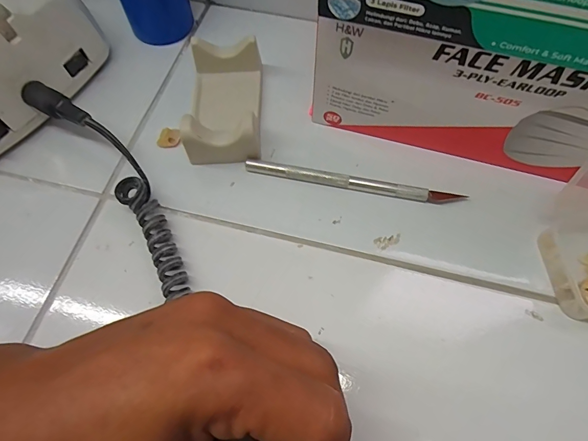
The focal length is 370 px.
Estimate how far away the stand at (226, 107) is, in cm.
24.7
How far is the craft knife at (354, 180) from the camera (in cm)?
23.5
